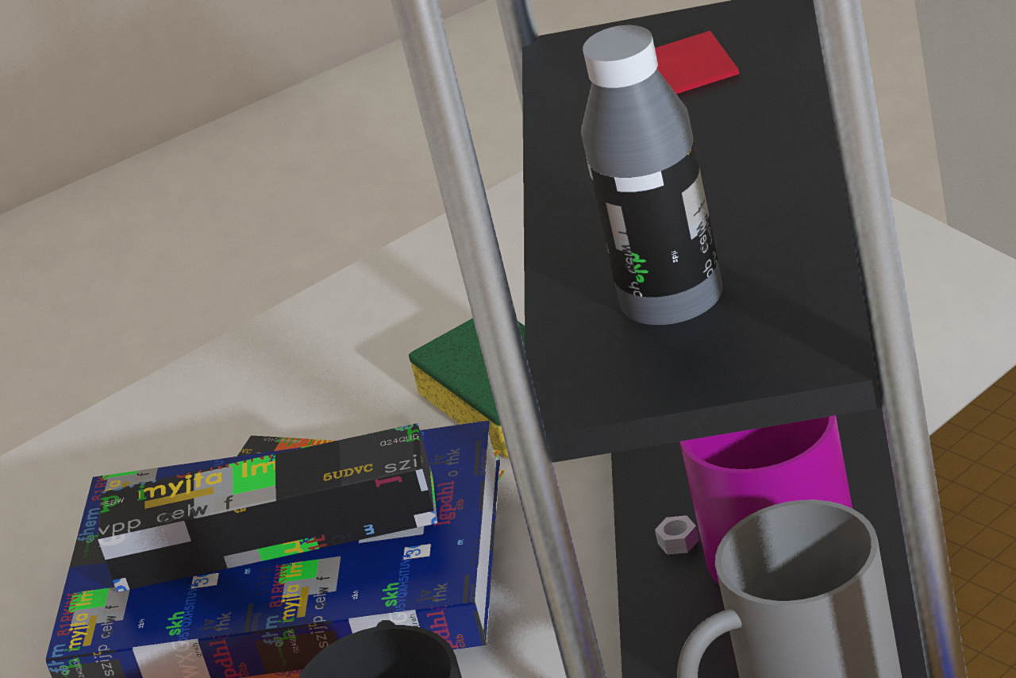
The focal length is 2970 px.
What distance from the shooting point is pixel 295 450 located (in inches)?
63.32

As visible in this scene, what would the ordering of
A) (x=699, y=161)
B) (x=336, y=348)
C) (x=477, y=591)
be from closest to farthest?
(x=699, y=161), (x=477, y=591), (x=336, y=348)

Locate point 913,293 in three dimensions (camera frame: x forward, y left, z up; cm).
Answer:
(175.5, -24.0, 2.7)

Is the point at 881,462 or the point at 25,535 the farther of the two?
the point at 25,535

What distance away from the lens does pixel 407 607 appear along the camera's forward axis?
1.539 m

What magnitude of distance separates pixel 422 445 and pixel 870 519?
0.800 feet

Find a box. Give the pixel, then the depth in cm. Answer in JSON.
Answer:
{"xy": [267, 507], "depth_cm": 157.8}

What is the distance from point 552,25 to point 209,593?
94.18 inches

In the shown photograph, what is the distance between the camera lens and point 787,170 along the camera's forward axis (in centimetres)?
139.6

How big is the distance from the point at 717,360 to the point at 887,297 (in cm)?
9.8

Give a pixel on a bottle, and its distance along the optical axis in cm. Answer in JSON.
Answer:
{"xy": [647, 182], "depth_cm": 127.1}

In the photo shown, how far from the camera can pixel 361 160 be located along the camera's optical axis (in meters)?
3.715

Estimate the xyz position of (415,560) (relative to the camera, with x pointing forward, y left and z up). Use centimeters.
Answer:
(157.0, 4.9, -11.7)

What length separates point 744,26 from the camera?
1.518m

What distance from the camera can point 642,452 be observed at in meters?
1.655

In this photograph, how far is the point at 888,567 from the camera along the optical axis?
153.0 centimetres

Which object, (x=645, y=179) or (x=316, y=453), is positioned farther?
(x=316, y=453)

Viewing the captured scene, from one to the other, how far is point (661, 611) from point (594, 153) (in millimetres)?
348

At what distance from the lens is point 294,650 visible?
1555mm
